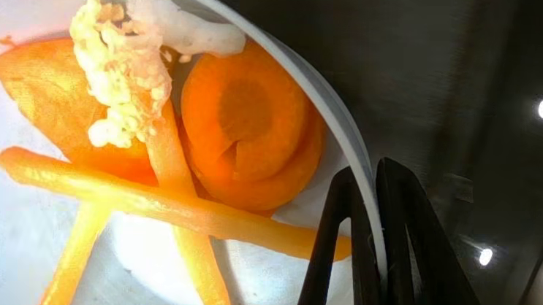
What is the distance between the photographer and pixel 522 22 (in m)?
0.19

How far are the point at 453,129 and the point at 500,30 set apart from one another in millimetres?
44

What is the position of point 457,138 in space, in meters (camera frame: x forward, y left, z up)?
(0.197, -0.081, 0.006)

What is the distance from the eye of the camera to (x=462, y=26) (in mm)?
189

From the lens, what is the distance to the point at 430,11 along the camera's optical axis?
0.617ft

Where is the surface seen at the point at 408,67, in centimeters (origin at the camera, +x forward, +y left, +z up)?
(19.3, -5.7, 3.5)

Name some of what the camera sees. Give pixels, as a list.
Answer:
- scraps (158, 150)

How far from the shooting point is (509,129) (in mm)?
195

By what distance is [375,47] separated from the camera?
0.630 feet

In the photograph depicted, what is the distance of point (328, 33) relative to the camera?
0.19 metres

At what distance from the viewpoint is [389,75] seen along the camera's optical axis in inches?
7.65

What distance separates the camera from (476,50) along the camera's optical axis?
19.0 centimetres

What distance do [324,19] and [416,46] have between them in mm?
39
